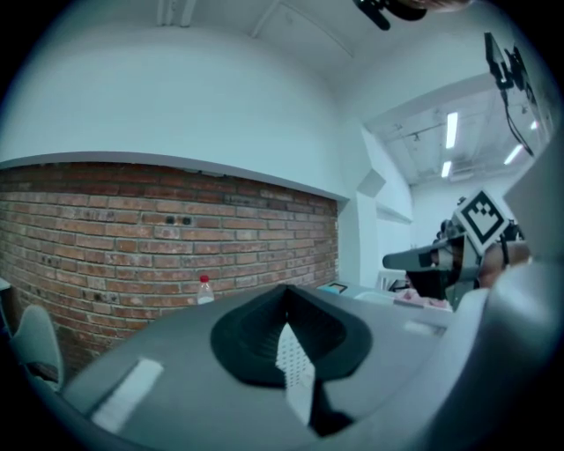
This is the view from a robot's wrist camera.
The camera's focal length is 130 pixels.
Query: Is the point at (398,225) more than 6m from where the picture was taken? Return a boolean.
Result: false
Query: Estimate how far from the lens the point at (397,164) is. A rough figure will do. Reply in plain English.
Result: 2.86m or so.
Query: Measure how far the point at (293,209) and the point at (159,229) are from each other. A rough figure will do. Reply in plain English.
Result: About 0.72m.
